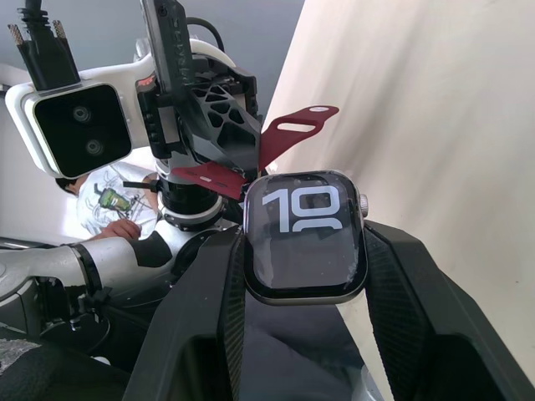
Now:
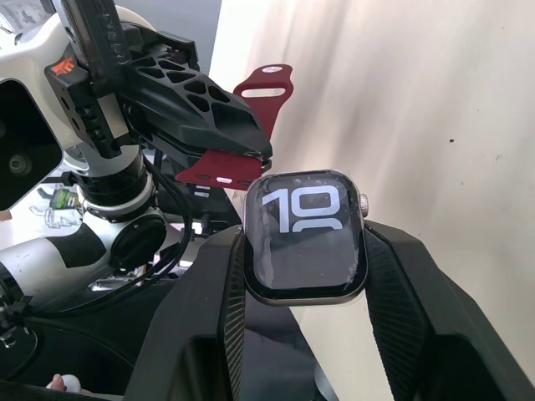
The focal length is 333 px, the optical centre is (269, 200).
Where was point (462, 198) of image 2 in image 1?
out of view
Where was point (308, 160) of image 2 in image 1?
[375, 192]
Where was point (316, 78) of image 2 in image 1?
[393, 112]
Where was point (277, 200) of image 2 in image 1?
moved
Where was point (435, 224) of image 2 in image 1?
[522, 282]
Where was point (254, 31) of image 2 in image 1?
[325, 55]
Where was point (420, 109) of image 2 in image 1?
[515, 162]
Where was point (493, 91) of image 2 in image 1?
out of view
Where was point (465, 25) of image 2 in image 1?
out of view
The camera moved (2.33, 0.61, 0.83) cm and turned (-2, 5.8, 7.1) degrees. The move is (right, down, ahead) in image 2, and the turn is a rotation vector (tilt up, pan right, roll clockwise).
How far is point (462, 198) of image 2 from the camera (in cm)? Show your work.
In image 1: out of view, so can't triangulate
Depth ≈ 12.5 cm
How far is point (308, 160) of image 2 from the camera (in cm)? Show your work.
In image 1: (375, 192)
Lens distortion: small
With the camera's turn undone = (375, 192) rotated by (2, -5.8, -7.1) degrees = (337, 170)
Shift in x = 337 - 308 = 29 px
Pixels from centre = 337 - 269 = 68 px
Depth = (focal length * move right - pixels from centre * move ahead) / shift = (333 * 2.33 - 68 * 0.83) / 29 = (775.89 - 56.44) / 29 = 719.45 / 29 = 24.8 cm
